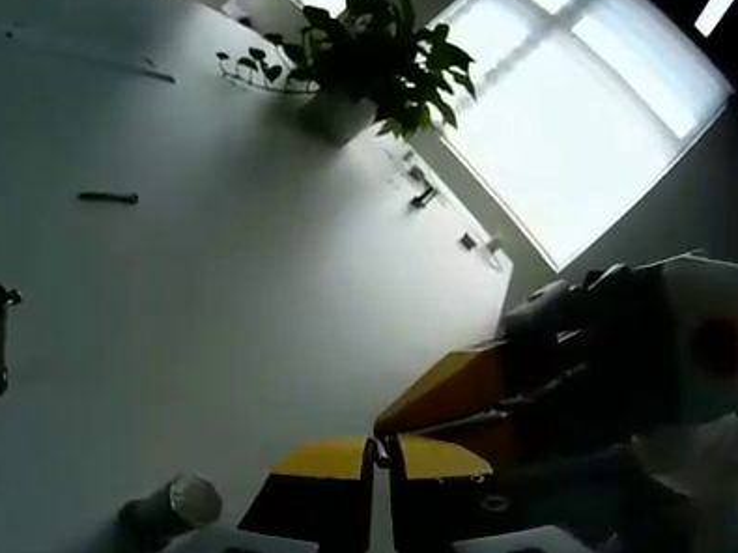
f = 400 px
Prompt: How much distance separates the camera from the surface at x=62, y=316? I need it in cm. Digits only.
Response: 16

Prompt: Check whether the surface at x=585, y=155 lies at a greater depth than the surface at x=210, y=10.
Response: Yes.

Prompt: distance the surface at x=210, y=10 and the surface at x=585, y=155
I need it in cm. Digits only.
Response: 214

Prompt: How far away does the surface at x=537, y=34 sit from the point where this was shot? I need it in cm. Digits only.
Response: 207

